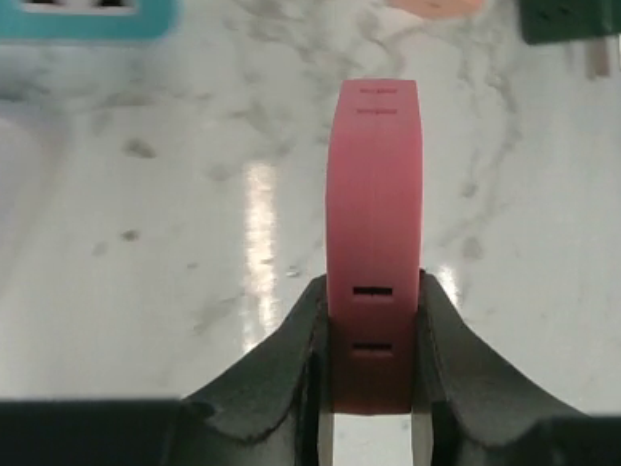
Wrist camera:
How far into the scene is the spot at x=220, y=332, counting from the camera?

Its depth is about 27.3 cm.

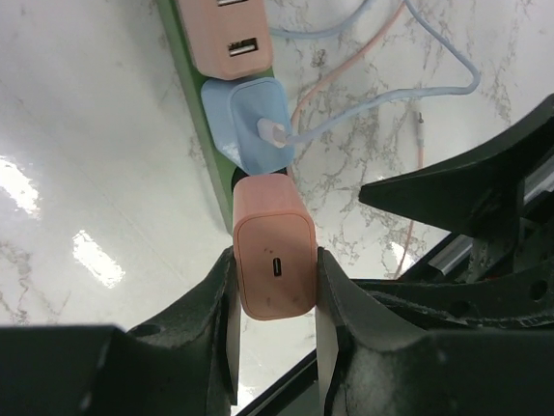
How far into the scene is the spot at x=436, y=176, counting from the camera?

Its depth is about 21.7 cm.

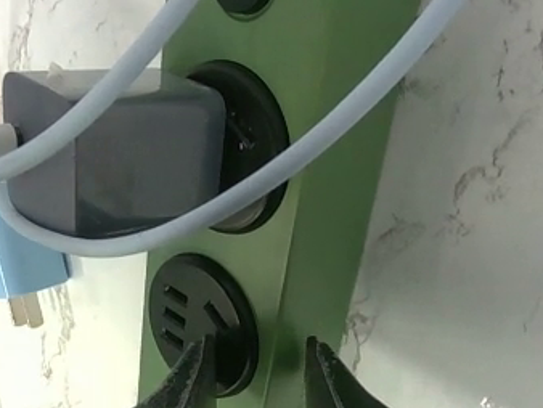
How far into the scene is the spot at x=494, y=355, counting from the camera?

Its depth is about 13.5 cm.

